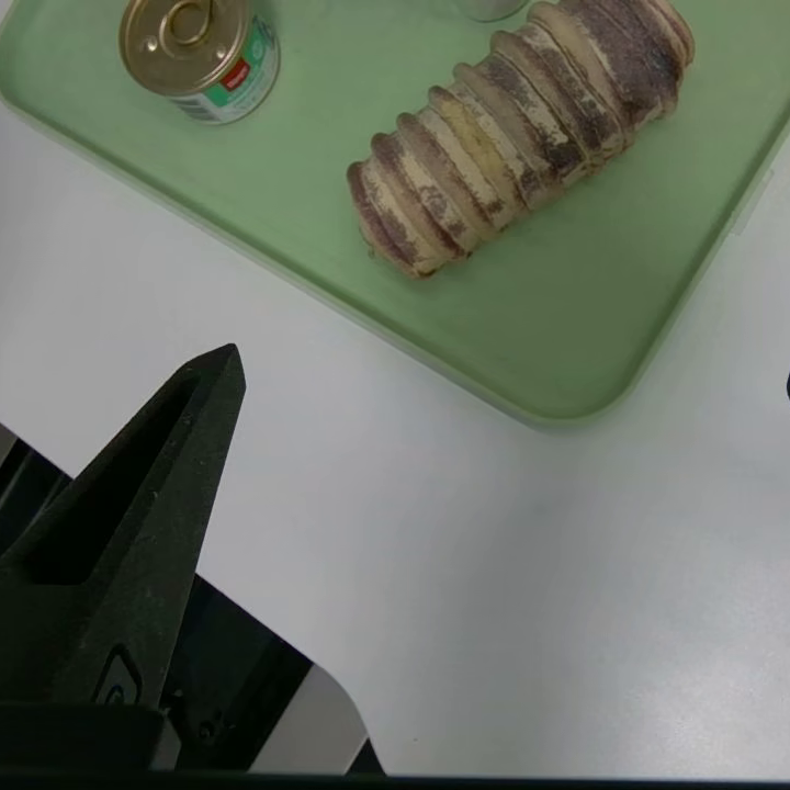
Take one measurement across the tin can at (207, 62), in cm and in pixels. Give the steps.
Physical span ~ 7.0 cm
Opposite edges: (124, 62), (279, 62)
Span in the image = 279 - 124 = 155 px
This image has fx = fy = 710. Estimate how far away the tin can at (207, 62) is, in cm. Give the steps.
Distance = focal length * physical span / span in the image = 710 * 7.0 / 155 = 32.1 cm
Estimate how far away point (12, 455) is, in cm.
48.8
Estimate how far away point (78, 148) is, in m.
0.358
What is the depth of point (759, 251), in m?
0.293
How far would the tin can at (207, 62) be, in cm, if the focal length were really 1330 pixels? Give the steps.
Distance = focal length * physical span / span in the image = 1330 * 7.0 / 155 = 60.1 cm
